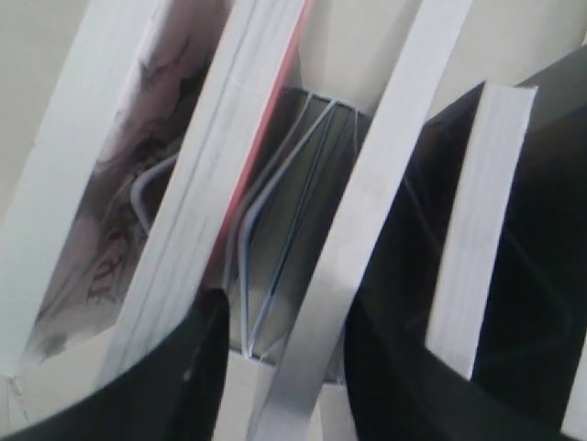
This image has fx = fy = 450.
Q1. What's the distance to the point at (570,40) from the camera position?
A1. The depth is 31.4 cm.

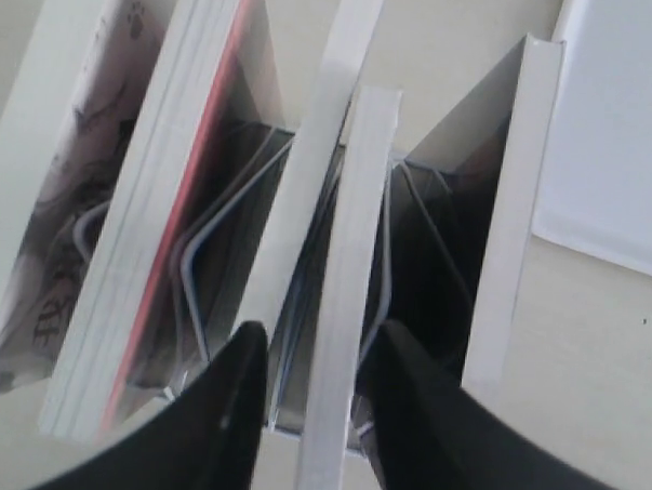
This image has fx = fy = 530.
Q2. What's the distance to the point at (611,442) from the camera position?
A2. The depth is 34.2 cm.

